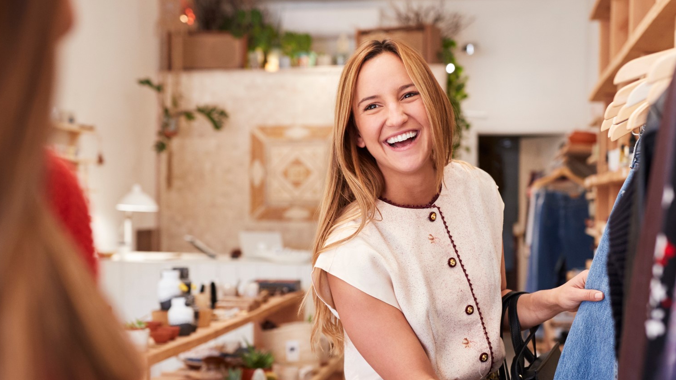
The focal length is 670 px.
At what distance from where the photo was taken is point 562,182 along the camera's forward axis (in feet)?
19.1

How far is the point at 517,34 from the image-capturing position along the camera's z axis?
776cm

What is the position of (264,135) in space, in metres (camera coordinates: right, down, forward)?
(-0.81, -0.61, 7.41)

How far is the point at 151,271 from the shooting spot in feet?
16.2

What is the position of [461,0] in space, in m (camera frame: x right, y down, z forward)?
(1.42, -2.20, 7.86)

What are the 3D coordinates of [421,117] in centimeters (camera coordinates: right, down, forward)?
(18, -16, 147)

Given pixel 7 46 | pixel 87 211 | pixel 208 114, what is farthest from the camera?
pixel 208 114

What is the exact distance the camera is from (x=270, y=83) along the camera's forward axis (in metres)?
7.40

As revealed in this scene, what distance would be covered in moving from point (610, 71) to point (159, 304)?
7.41ft

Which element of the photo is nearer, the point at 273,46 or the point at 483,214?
the point at 483,214

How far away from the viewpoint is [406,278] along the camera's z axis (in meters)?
1.40

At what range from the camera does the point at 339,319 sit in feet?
4.82

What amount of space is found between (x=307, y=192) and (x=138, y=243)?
73.1 inches

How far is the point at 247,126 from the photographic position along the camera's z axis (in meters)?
7.45

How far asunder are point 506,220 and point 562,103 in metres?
1.65

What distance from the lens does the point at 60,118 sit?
5.13 metres

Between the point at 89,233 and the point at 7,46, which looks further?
the point at 89,233

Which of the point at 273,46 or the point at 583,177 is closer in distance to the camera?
the point at 583,177

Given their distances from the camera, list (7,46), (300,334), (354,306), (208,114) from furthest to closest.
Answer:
(208,114) → (300,334) → (354,306) → (7,46)

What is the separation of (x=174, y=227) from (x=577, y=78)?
15.8 feet

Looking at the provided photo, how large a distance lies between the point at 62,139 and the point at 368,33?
3395mm

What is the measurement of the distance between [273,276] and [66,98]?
218 centimetres

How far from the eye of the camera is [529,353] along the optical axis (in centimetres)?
148
